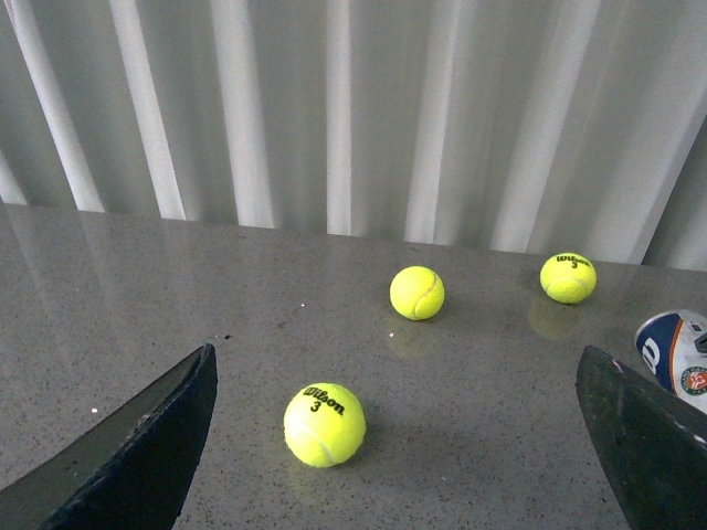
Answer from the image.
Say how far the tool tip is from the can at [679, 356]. 43.1 centimetres from the fingertips.
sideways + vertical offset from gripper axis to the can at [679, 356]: It's 29.7 centimetres to the right and 20.3 centimetres down.
